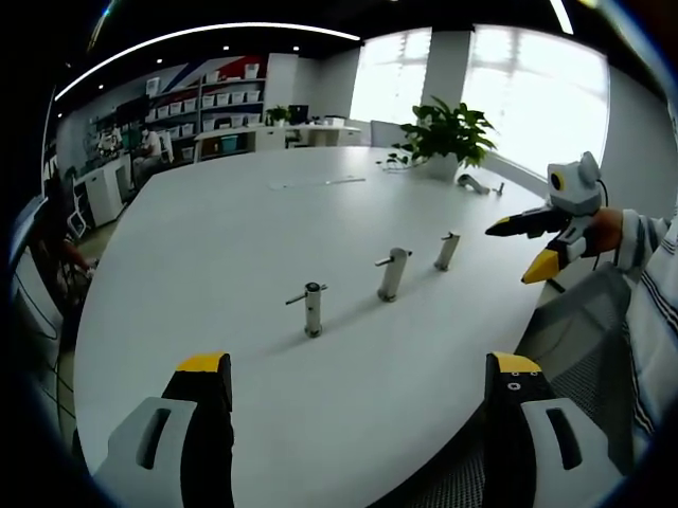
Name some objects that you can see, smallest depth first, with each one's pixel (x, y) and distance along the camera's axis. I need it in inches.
- white desk: [358, 308], 10.0 in
- green potted plant: [443, 139], 30.2 in
- white desk: [260, 138], 92.1 in
- white cabinet: [272, 138], 95.4 in
- green potted plant: [279, 114], 103.1 in
- white storage bin: [222, 98], 125.8 in
- white storage bin: [251, 96], 138.4 in
- white storage bin: [236, 121], 143.9 in
- white storage bin: [252, 119], 149.9 in

